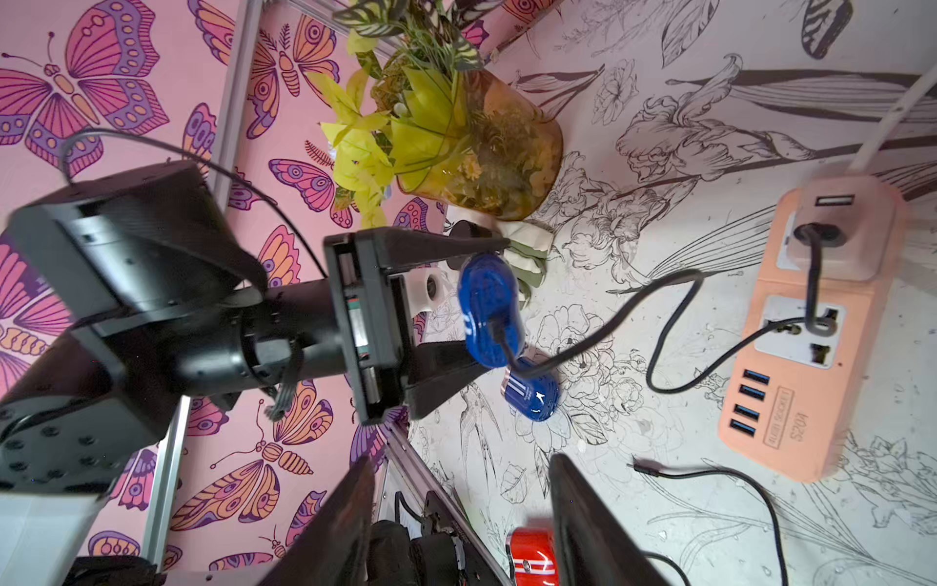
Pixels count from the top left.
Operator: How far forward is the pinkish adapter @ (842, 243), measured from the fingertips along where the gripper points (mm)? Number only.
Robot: 82
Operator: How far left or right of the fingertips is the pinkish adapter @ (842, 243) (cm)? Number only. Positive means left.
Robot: -17.4
